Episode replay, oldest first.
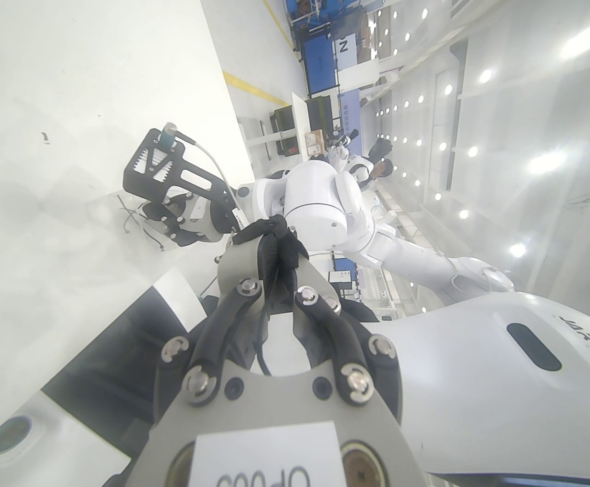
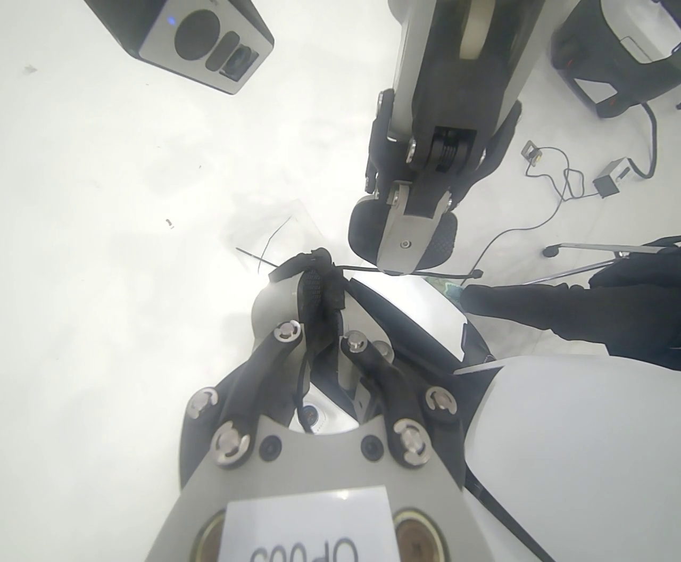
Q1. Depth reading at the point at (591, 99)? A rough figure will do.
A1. 149 centimetres

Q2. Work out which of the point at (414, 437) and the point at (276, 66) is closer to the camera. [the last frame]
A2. the point at (414, 437)

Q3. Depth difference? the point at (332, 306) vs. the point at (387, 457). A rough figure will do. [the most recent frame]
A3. 6 centimetres

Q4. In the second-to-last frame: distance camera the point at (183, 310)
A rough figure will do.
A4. 75 centimetres

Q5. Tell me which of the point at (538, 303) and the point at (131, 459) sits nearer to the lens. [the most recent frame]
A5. the point at (131, 459)

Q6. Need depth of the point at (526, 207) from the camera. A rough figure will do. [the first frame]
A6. 341 centimetres

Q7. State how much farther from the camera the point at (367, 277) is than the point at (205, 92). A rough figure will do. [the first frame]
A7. 558 centimetres

